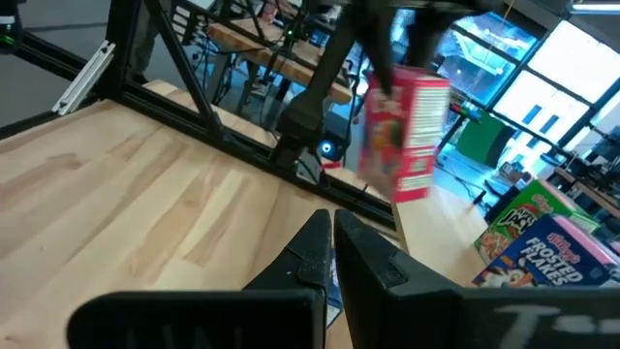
If you stretched a string from the spot at pixel (x=550, y=154) straight to the spot at pixel (x=504, y=124), how long would it be (meters)? Tell me briefly.
=> Around 0.76 m.
How much distance lies between the spot at pixel (x=255, y=45) and the spot at pixel (x=136, y=118), point to point (meters)? Tell me briefly.
=> Estimated: 1.09 m.
How far is the spot at pixel (x=193, y=269) from where the picture was taken (meters)? Tell me briefly.
=> Around 0.39 m.
distance camera the spot at pixel (x=504, y=124)
Use meters. Tell me briefly.
=> Somewhere near 3.98 m.
Please report how much more distance separates the camera from the spot at pixel (x=255, y=45) than from the spot at pixel (x=136, y=118). Use meters. Tell me briefly.
=> Around 0.95 m deeper.
Need to know if the spot at pixel (x=550, y=154) is further from the camera than the spot at pixel (x=330, y=174).
=> Yep
How far is the spot at pixel (x=614, y=49) to the spot at pixel (x=193, y=269) (meters)? Tell me briefly.
=> Straight line: 5.38 m.
How far away does the spot at pixel (x=614, y=49) sit from the point where this was shot (meters)? Tell me briefly.
=> Estimated at 3.78 m.
